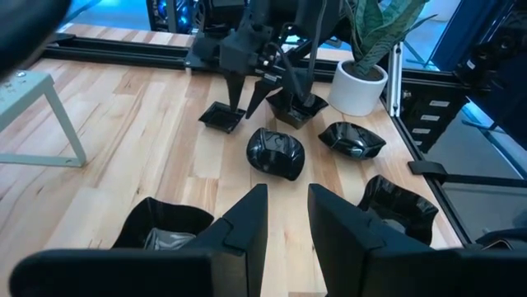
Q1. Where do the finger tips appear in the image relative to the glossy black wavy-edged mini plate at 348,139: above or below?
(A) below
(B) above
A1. A

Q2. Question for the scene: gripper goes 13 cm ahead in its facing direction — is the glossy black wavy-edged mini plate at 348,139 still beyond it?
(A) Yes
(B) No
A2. A

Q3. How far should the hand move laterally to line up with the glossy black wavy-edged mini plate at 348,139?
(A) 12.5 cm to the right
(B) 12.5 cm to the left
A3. A

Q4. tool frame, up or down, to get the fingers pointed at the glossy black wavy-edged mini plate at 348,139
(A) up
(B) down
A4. B

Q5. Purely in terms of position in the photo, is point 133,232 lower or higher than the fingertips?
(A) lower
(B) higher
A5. A

